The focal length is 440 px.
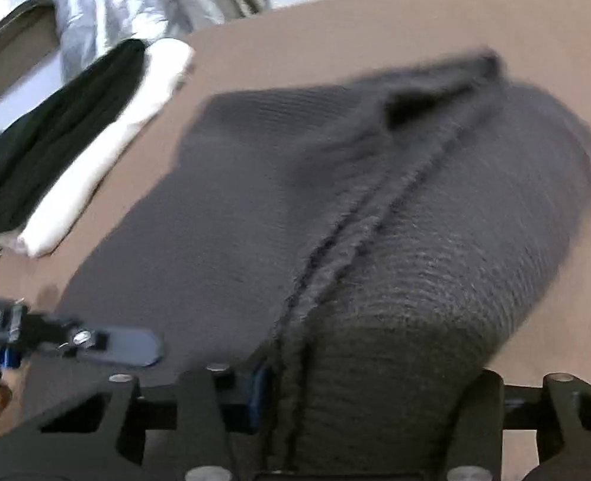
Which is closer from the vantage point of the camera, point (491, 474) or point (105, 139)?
point (491, 474)

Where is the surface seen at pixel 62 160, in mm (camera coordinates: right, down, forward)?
(-287, -97, 474)

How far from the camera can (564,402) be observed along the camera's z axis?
0.070 metres

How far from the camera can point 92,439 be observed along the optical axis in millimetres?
63

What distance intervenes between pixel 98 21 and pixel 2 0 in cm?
30.1

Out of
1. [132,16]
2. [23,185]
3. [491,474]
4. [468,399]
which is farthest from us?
[132,16]

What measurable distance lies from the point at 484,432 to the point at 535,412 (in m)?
0.023

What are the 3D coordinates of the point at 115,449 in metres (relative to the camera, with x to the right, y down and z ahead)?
(-0.030, 0.034, 0.062)

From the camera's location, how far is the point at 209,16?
111.7cm

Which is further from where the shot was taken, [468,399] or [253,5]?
[253,5]

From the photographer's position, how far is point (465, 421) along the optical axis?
69mm

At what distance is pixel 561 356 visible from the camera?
158 millimetres

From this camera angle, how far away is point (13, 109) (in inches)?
40.09

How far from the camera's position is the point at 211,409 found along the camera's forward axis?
0.077 meters

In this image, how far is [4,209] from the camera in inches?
17.44

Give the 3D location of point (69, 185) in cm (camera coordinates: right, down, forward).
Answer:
(-26.9, -6.5, 46.5)

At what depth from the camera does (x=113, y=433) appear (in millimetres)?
66

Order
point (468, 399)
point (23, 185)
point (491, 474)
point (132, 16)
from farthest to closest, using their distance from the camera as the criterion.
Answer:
1. point (132, 16)
2. point (23, 185)
3. point (468, 399)
4. point (491, 474)

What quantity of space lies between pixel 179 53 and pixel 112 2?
64.7 centimetres

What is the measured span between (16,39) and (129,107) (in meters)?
0.773

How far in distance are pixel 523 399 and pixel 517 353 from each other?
0.104m

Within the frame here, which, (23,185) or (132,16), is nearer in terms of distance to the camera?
(23,185)

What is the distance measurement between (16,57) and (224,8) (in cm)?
61.8
